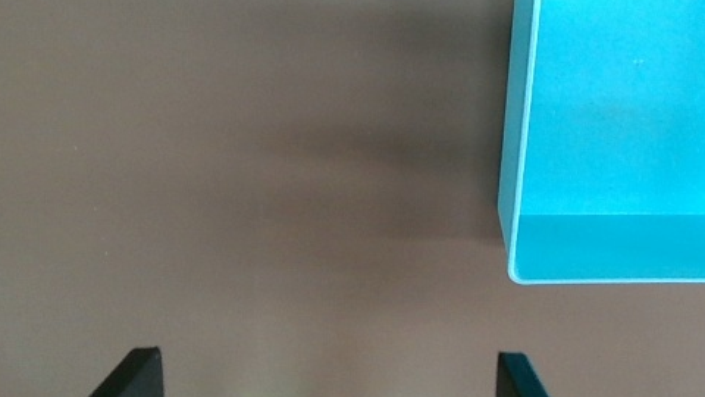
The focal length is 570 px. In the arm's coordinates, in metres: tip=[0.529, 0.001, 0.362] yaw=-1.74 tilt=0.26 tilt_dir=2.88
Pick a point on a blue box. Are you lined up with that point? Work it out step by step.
Blue box: pixel (633, 99)
Where the gripper would land: (364, 76)
Offset right in the image ≈ 0.240 m
Offset up in the image ≈ -0.022 m
Image right, in the arm's axes = (cos(yaw), sin(yaw)) = (cos(-1.74), sin(-1.74)) = (-0.168, -0.986)
Image up, in the arm's axes = (-sin(yaw), cos(yaw)) = (0.986, -0.168)
Move = offset right × image right + offset up × image up = 0.240 × (-0.168, -0.986) + (-0.022) × (0.986, -0.168) = (-0.062, -0.233) m
Goal = tip + move = (0.529, 0.001) + (-0.062, -0.233) = (0.467, -0.232) m
Distance to move = √((-0.062)² + (-0.233)²) = 0.241 m
Lined up (within 0.02 m)? 0.241 ≥ 0.02, so no
